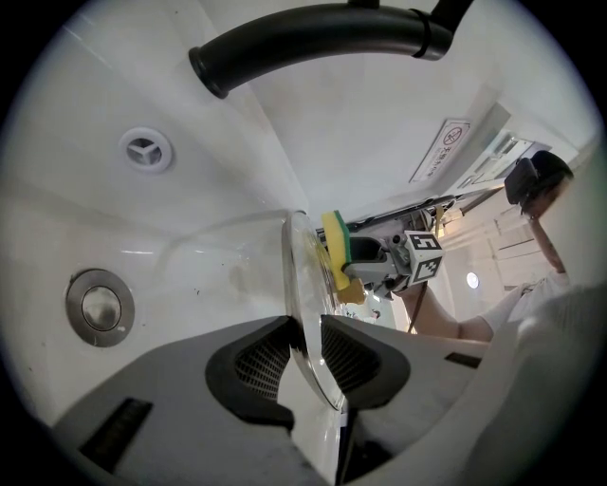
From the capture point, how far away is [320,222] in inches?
20.87

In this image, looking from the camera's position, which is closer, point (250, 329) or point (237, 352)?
point (237, 352)

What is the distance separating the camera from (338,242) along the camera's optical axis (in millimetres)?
210

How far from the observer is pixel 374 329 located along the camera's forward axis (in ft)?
0.23

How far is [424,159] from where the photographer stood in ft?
0.98

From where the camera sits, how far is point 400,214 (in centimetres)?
56.1

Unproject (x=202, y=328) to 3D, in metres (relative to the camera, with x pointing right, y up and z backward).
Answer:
(-0.113, -0.095, -0.126)

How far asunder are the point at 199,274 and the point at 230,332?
0.365 ft

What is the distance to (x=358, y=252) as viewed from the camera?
0.29 metres

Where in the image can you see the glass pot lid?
[306,275]

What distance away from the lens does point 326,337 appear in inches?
3.63

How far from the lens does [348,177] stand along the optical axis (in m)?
0.33

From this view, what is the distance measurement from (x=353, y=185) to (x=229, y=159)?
1.141ft

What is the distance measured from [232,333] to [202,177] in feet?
0.34

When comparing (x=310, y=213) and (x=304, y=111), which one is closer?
(x=304, y=111)

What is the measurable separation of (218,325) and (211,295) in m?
0.04

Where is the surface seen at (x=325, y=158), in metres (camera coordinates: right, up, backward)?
(0.044, 0.170, -0.261)

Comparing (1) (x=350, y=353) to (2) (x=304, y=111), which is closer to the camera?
(1) (x=350, y=353)
